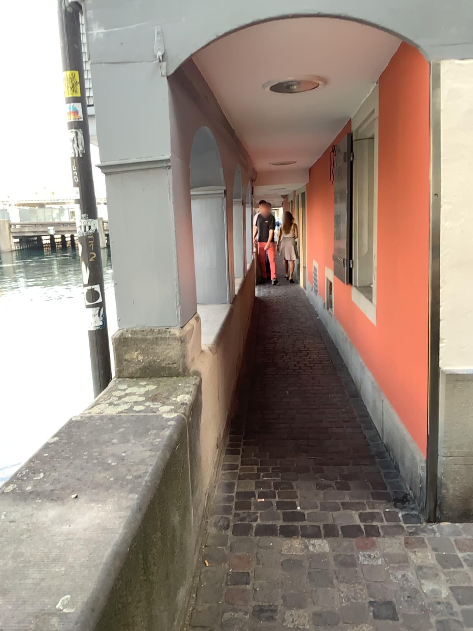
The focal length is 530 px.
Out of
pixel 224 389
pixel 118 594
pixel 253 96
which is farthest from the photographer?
pixel 224 389

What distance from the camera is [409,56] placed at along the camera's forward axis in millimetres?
2391

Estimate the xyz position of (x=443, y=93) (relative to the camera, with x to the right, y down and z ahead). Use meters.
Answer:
(0.83, -0.89, 2.13)

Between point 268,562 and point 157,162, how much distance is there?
1.74m

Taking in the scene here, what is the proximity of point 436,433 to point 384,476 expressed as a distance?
0.59m

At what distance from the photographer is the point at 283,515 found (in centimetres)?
247

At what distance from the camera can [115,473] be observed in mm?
1514

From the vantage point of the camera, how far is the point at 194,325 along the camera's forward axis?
271 centimetres

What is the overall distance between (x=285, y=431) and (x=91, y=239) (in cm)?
181

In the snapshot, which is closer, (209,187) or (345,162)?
(209,187)

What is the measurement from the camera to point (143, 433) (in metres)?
1.80

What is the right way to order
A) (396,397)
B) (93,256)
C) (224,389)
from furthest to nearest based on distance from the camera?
(224,389)
(396,397)
(93,256)

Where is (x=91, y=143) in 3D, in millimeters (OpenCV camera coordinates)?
(-666, -776, 2396)

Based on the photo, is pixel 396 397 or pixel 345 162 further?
pixel 345 162

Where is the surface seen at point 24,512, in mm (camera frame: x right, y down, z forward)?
(-532, 497, 1316)

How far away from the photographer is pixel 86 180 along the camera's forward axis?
95.5 inches

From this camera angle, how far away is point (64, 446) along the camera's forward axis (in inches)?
67.5

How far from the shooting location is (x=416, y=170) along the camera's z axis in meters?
2.37

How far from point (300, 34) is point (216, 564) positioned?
2.30 meters

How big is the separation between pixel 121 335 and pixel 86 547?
134 cm

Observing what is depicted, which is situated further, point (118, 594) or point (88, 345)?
point (88, 345)

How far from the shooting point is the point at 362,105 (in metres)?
3.65

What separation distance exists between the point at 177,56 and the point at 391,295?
1.66 m
